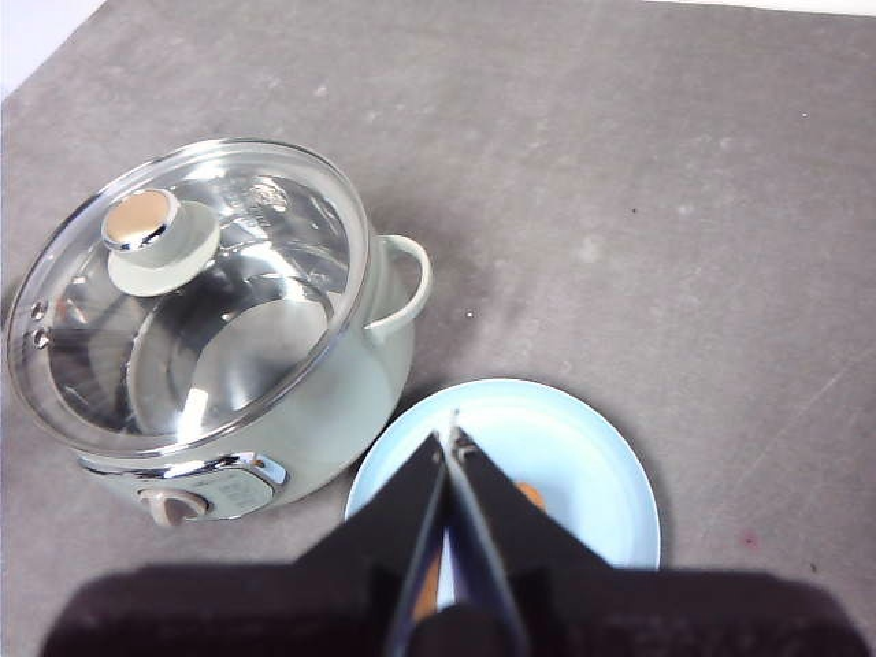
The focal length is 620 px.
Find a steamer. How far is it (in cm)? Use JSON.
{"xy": [390, 364], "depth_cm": 41.3}
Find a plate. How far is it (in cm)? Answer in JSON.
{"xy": [574, 452], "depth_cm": 42.5}
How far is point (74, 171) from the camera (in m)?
0.687
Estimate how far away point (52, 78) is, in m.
0.794
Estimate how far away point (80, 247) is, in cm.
42.8
